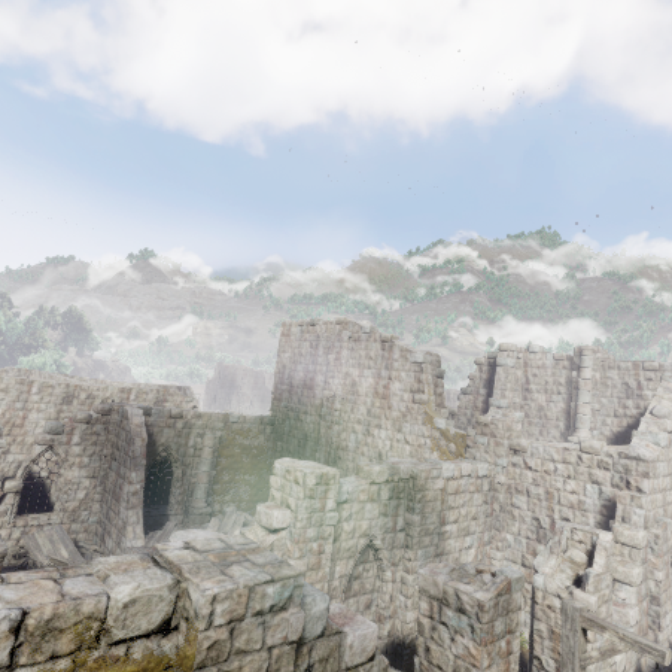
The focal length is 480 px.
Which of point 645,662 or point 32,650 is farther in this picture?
point 645,662

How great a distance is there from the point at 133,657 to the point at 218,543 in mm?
1582

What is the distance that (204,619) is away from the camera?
4785 millimetres

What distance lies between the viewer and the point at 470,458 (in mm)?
20079

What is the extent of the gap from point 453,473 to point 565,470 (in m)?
4.07

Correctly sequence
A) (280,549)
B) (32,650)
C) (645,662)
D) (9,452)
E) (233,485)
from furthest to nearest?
(233,485), (9,452), (645,662), (280,549), (32,650)

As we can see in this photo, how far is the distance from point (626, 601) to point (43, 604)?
1560cm

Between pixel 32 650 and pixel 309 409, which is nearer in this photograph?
pixel 32 650

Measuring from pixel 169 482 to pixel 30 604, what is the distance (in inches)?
1048

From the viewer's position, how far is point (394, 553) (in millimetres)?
14915

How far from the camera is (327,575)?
41.4 ft

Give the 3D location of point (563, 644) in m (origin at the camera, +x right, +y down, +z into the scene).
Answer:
(3.83, 5.17, 8.63)

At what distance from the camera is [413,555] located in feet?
49.2

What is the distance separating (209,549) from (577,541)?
10.5 meters

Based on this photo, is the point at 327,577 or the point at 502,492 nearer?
the point at 327,577

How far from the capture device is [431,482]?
15.6 metres

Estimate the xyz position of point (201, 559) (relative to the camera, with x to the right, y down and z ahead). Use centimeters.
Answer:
(-150, 248, 551)

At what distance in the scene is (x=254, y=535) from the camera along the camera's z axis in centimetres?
1213

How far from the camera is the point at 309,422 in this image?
1099 inches

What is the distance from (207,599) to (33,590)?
5.02 feet

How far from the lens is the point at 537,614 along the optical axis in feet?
39.9

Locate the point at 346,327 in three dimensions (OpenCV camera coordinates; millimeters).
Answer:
(569, -514, 26864)

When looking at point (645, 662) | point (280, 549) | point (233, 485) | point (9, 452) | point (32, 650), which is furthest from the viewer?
point (233, 485)
